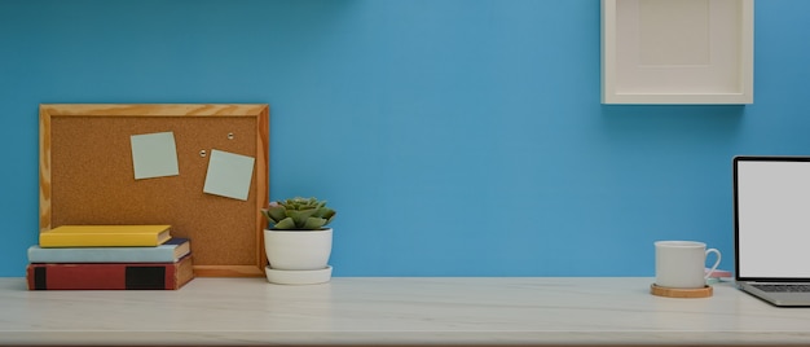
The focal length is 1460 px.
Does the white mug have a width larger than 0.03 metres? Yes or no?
yes
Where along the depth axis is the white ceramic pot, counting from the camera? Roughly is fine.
I'd say 2.3 metres.
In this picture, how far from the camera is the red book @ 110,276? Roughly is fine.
Looks like 2.2 metres.
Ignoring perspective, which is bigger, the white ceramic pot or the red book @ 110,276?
That would be the red book.
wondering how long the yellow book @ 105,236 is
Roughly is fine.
Around 0.2 metres, longest side.
